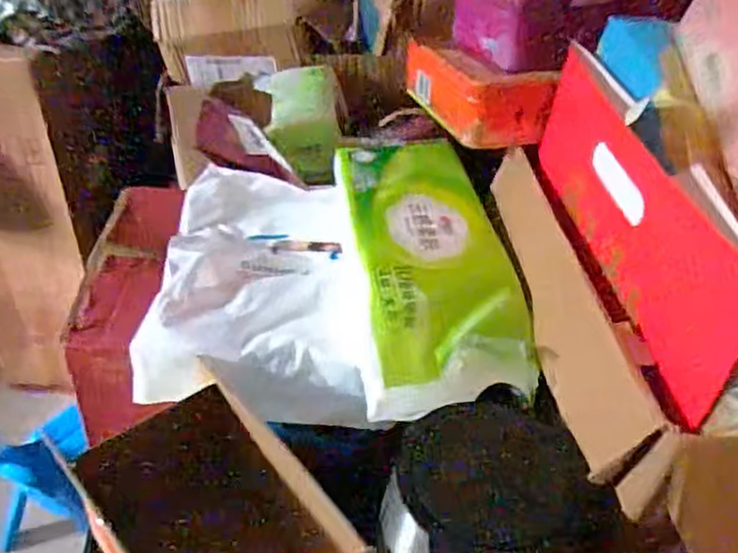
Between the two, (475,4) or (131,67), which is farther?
(131,67)

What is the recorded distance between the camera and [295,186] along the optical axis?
0.82m

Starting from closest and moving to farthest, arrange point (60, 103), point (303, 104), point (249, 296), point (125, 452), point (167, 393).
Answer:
1. point (125, 452)
2. point (167, 393)
3. point (249, 296)
4. point (303, 104)
5. point (60, 103)

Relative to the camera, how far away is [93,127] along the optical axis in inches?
56.14

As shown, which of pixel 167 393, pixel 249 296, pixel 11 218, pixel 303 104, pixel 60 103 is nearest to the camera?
pixel 167 393

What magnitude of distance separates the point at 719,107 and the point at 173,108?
28.75 inches

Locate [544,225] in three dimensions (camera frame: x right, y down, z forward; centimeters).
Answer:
(15.3, -4.4, 59.9)

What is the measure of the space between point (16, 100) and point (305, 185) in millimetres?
830

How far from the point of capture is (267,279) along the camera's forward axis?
2.313 ft

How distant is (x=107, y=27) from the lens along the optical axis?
1.40m

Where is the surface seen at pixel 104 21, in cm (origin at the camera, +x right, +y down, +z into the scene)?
(-53.1, -51.4, 139.5)

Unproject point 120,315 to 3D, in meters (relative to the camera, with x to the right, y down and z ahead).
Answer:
(-0.250, 0.039, 0.697)

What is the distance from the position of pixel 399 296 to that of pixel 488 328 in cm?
7.7

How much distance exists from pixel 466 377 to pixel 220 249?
33.9cm

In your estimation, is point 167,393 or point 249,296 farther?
point 249,296

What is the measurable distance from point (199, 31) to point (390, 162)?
15.01 inches

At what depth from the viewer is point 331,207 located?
0.81m

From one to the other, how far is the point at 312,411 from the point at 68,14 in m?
1.08

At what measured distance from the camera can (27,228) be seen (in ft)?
5.25

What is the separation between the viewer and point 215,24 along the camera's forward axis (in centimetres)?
93.9

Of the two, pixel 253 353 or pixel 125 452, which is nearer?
pixel 125 452

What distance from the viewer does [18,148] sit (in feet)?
4.60

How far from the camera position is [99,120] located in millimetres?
1429
